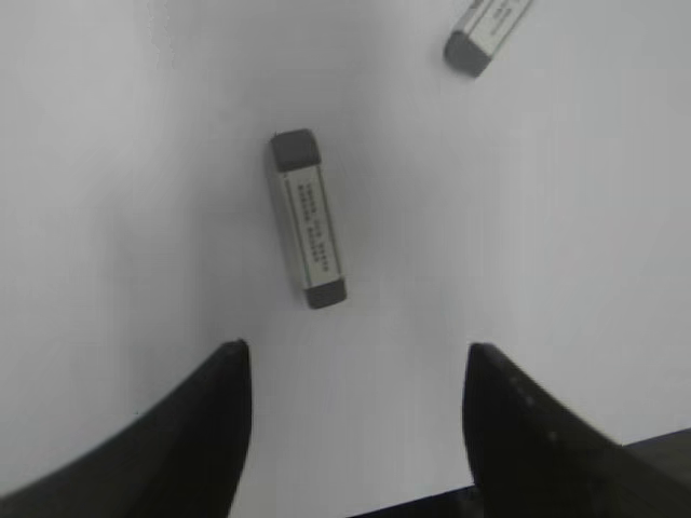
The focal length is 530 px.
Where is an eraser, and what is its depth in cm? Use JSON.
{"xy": [303, 210], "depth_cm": 18.9}
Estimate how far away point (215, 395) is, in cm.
9.4
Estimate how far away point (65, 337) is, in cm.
19.1
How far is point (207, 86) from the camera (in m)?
0.177
